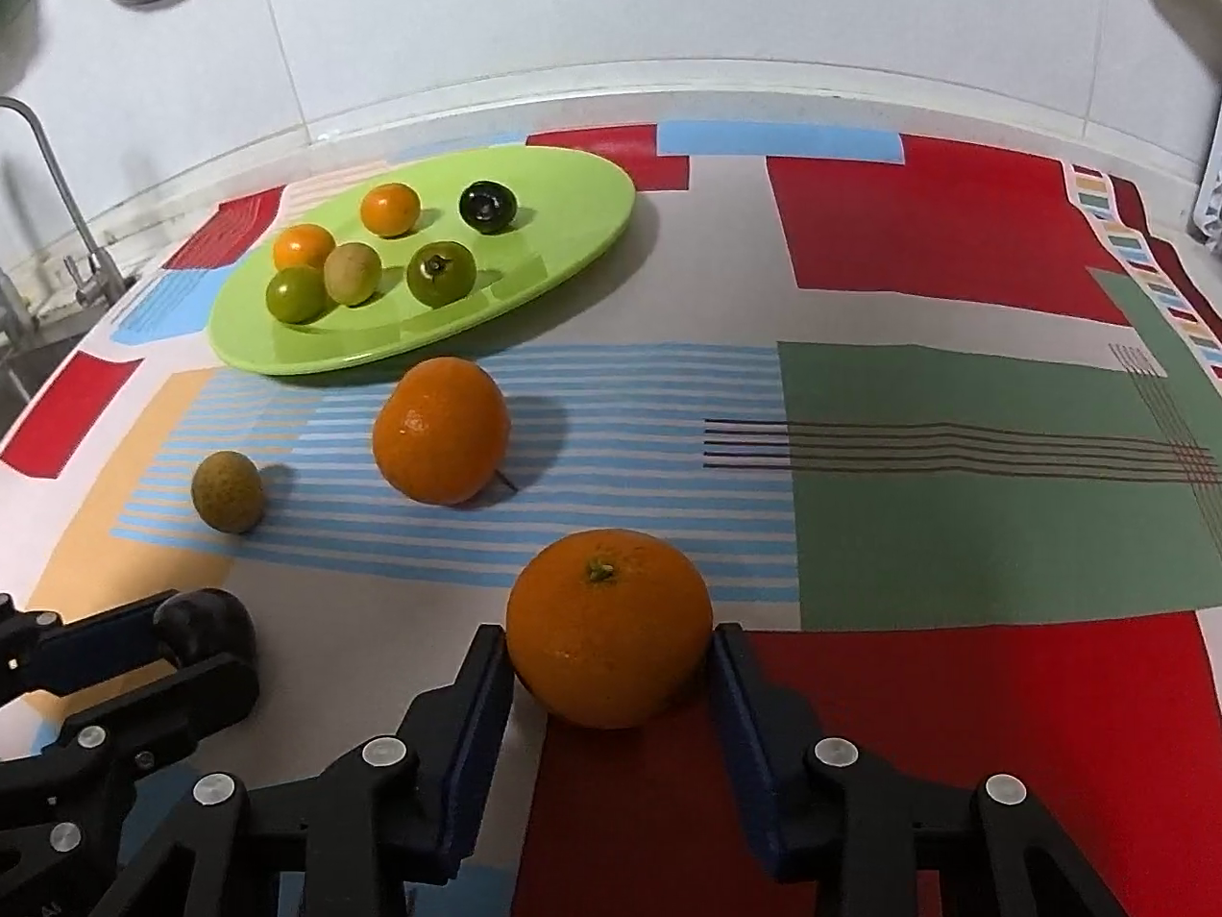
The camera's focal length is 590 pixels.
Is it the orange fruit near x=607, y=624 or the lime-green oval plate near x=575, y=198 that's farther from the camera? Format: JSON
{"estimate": "lime-green oval plate"}
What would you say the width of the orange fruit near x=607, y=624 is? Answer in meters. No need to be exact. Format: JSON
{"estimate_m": 0.04}
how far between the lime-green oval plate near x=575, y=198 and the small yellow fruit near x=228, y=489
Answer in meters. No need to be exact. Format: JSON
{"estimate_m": 0.21}
